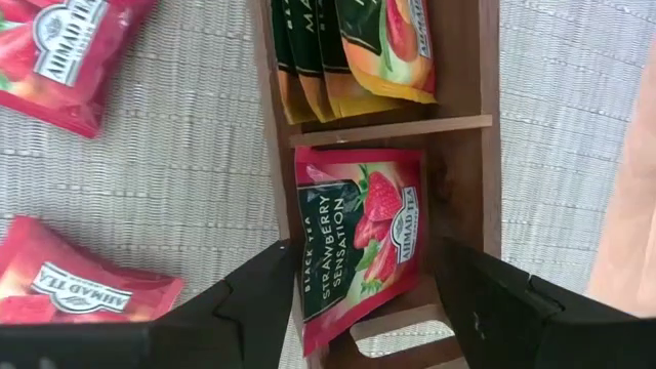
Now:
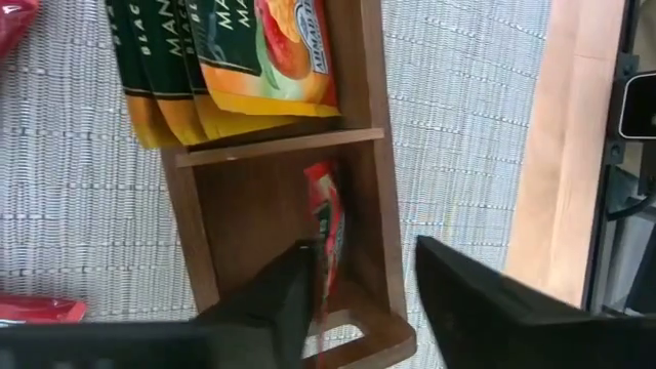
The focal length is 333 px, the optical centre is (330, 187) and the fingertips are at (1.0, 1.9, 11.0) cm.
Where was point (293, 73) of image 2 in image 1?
[404, 55]
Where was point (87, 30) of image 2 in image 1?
[195, 16]
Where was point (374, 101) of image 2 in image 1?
[485, 88]
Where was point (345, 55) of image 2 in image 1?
[450, 39]
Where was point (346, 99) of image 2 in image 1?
[447, 86]
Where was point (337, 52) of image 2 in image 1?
[439, 37]
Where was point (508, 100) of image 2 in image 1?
[608, 92]
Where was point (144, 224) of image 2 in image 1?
[234, 208]
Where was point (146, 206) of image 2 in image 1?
[237, 189]
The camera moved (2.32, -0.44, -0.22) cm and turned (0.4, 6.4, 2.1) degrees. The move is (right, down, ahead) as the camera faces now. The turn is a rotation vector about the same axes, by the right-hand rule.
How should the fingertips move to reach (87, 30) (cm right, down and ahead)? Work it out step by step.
Match in image 1: (195, 16)
Lens distortion: small
Corrected for the turn = (195, 16) rotated by (-0.4, -6.4, -2.1) degrees = (143, 16)
Parallax in x = 143 − 87 = 56 px
Pixels from centre = 143 − 330 = -187 px
Depth = (focal length × move right − pixels from centre × move ahead) / parallax = (333 × 2.32 − (-187) × (-0.22)) / 56 = (772.56 − 41.14) / 56 = 731.42 / 56 = 13.1 cm
Right of the camera ≈ -9.7 cm
Down from the camera ≈ -6.3 cm
From the fingertips = (right, down, depth) − fingertips = (-9.7, -6.3, 13.1) − (1.0, 1.9, 11.0) = (-10.7, -8.2, 2.1) cm
Would closing now pinch that exact spot? no
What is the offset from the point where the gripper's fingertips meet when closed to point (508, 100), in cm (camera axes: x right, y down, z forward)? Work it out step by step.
Match in image 1: (608, 92)
Lens distortion: small
Corrected for the turn = (608, 92) rotated by (-0.4, -6.4, -2.1) degrees = (546, 93)
Parallax in x = 546 − 508 = 38 px
Pixels from centre = 546 − 330 = 216 px
Depth = (focal length × move right − pixels from centre × move ahead) / parallax = (333 × 2.32 − 216 × (-0.22)) / 38 = (772.56 − (-47.52)) / 38 = 820.08 / 38 = 21.6 cm
Right of the camera ≈ 11.7 cm
Down from the camera ≈ -5.7 cm
From the fingertips = (right, down, depth) − fingertips = (11.7, -5.7, 21.6) − (1.0, 1.9, 11.0) = (10.7, -7.6, 10.6) cm
Would closing now pinch that exact spot? no
